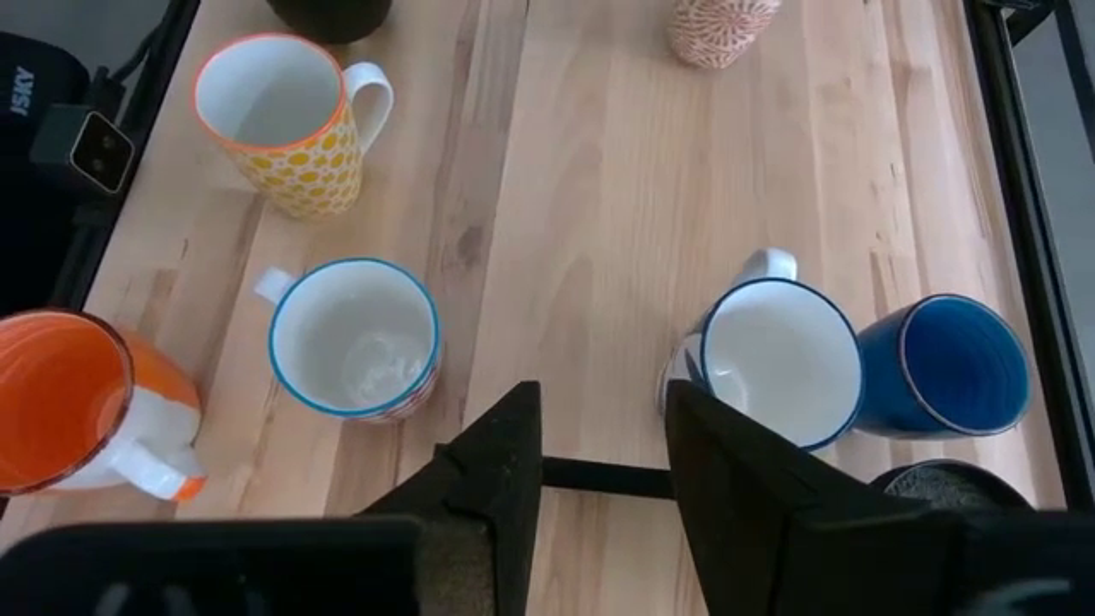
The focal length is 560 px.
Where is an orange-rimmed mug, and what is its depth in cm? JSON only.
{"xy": [65, 413], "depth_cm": 31.5}
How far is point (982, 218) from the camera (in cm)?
49.9
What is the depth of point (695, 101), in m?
0.444
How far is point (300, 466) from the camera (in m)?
0.362
